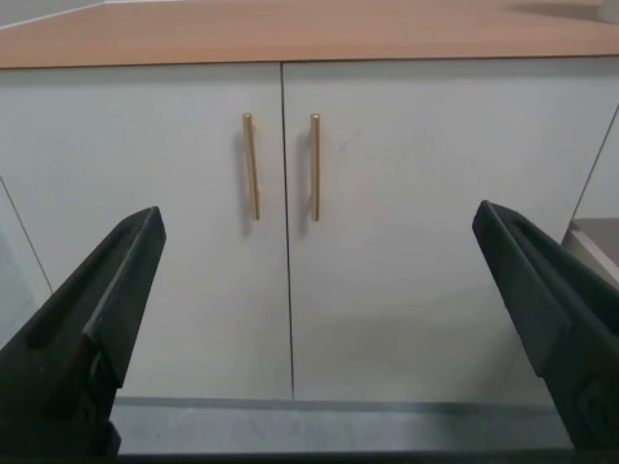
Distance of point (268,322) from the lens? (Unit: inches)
28.5 in
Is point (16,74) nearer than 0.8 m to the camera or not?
yep
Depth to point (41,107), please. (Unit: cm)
50.8 cm
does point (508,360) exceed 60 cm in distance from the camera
yep
